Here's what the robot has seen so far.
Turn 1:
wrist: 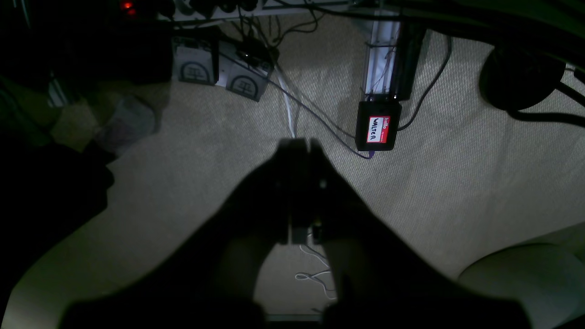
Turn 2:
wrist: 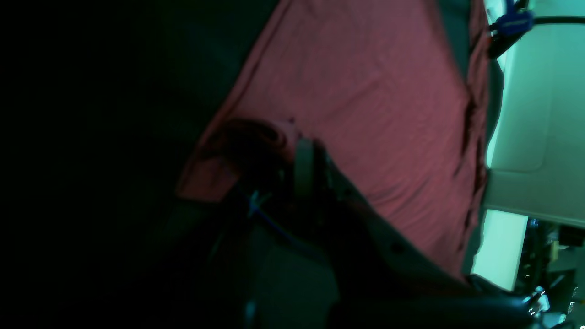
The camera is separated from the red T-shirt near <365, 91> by 26.6cm.
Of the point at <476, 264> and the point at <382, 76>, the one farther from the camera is the point at <476, 264>.
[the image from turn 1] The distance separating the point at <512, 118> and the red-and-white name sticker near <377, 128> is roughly 34.7cm.
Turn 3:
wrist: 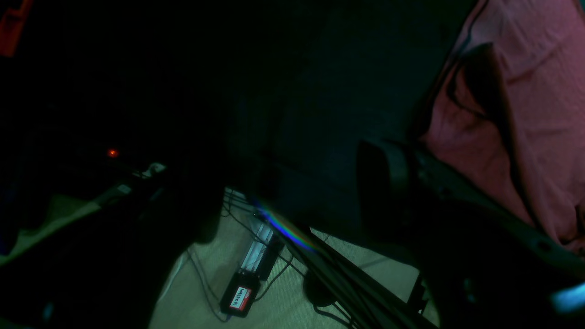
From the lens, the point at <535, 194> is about 27.0cm away.
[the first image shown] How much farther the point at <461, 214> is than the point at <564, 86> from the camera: 24.4cm.
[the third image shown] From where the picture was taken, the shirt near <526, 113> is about 26.3cm away.
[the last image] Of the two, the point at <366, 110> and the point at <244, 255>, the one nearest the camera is the point at <366, 110>.
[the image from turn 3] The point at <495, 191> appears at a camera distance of 25.2cm.
